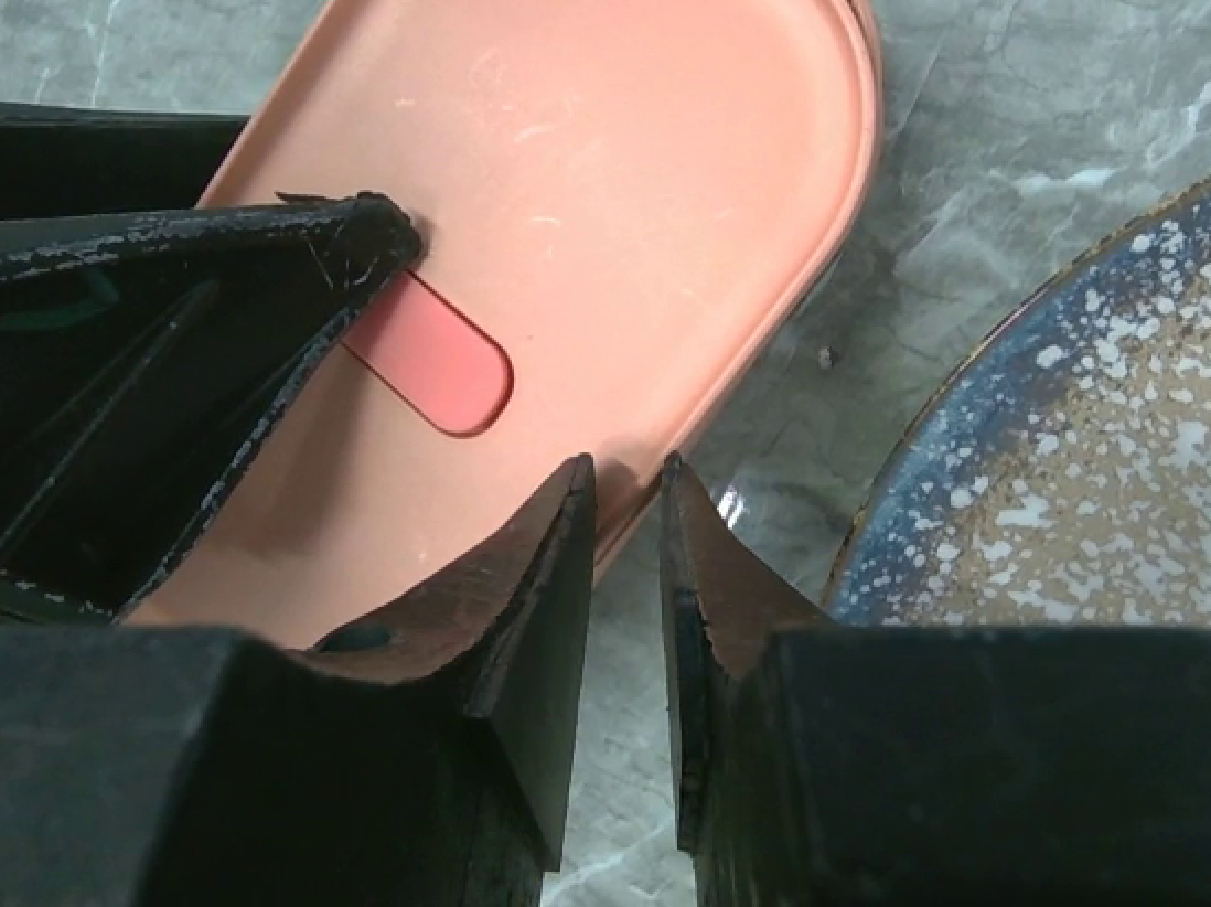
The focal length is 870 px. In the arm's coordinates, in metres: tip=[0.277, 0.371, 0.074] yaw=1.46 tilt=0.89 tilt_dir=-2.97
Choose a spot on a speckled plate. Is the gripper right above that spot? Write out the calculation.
Speckled plate: at (1128, 460)
Spot straight below the gripper: (626, 479)
Gap right in the image ≈ 0.085 m
Gap up in the image ≈ 0.000 m
Image right, in the arm's axes = (cos(yaw), sin(yaw)) = (cos(1.46), sin(1.46)) = (0.111, 0.994)
Image up, in the arm's axes = (-sin(yaw), cos(yaw)) = (-0.994, 0.111)
Move = gap right × image right + gap up × image up = 0.085 × (0.111, 0.994) + 0.000 × (-0.994, 0.111) = (0.009, 0.084) m
Goal = tip + move = (0.277, 0.371) + (0.009, 0.084) = (0.286, 0.455) m
Distance to move = √(0.009² + 0.084²) = 0.084 m
Lined up (within 0.02 m)? 0.084 ≥ 0.02, so no
